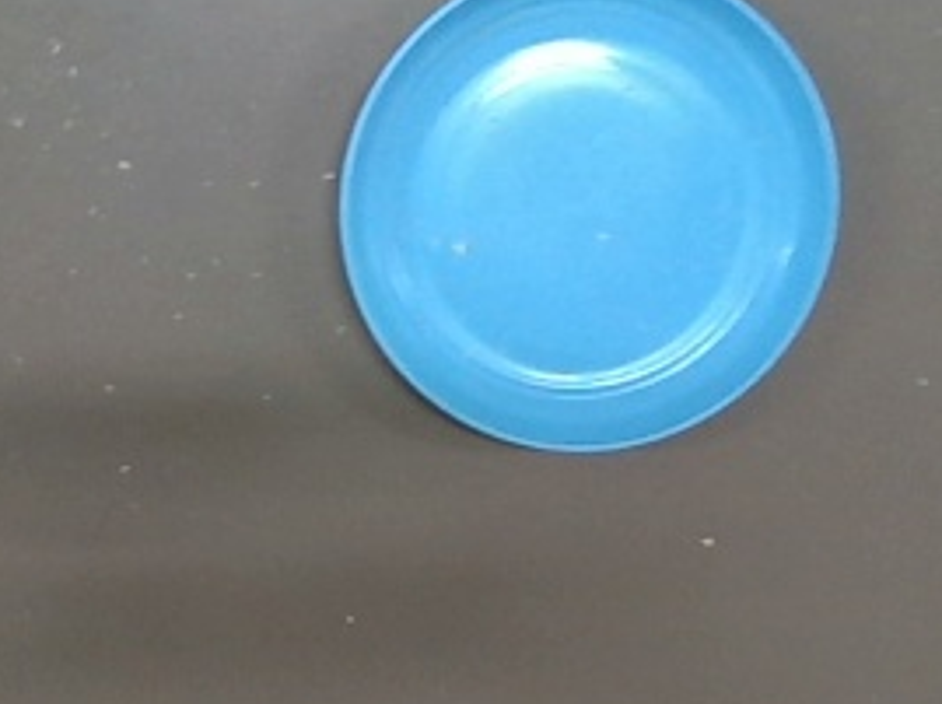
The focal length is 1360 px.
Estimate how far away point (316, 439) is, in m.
0.58
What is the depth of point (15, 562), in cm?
58.9
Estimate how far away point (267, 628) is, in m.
0.60
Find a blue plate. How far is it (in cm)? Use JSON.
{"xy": [586, 173], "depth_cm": 55.2}
